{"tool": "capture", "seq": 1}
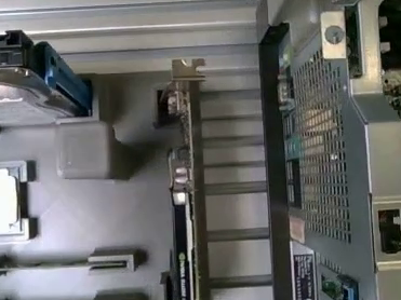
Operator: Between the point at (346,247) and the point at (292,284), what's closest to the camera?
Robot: The point at (346,247)
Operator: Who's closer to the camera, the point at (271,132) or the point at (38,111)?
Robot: The point at (38,111)
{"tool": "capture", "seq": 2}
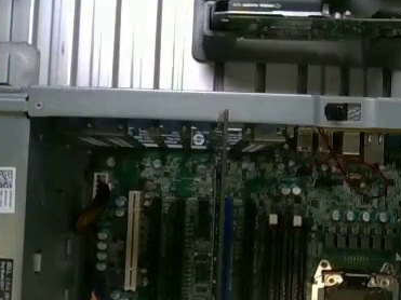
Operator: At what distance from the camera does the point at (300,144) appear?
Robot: 37.1 cm
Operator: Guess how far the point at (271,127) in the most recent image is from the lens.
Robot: 27.3 cm
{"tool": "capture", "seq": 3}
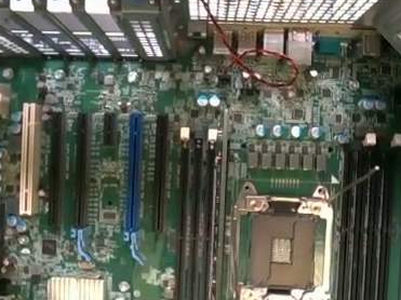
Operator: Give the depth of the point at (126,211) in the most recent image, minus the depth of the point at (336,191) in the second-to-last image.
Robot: -5.8 cm
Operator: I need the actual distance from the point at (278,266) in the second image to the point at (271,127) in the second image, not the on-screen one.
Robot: 15.8 cm
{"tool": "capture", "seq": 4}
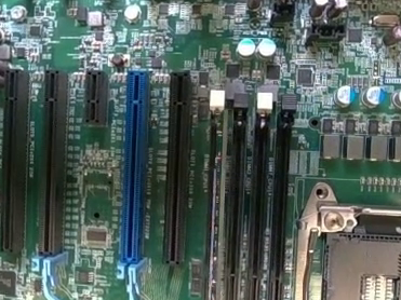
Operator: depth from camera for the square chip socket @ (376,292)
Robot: 19.7 cm
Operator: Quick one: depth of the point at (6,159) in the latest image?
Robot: 20.2 cm
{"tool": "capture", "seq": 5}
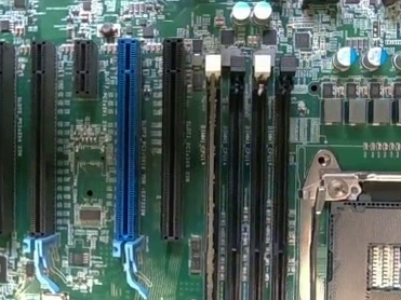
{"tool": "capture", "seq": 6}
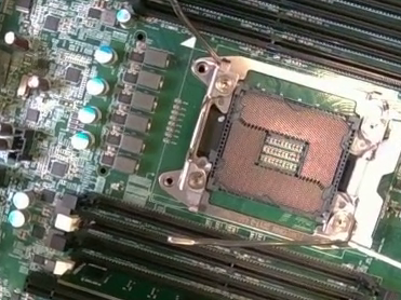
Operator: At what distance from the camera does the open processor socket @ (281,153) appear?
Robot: 20.3 cm
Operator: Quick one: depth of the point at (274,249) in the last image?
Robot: 20.4 cm
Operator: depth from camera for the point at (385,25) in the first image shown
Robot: 34.3 cm
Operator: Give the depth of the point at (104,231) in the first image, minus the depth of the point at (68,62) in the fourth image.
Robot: 13.7 cm
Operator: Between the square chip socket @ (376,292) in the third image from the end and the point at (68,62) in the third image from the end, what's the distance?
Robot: 18.4 cm
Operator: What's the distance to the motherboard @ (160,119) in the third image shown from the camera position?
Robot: 32.6 cm
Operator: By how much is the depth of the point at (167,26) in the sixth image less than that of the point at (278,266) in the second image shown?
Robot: 17.3 cm
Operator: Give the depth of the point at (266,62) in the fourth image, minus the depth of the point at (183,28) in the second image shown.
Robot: -20.8 cm
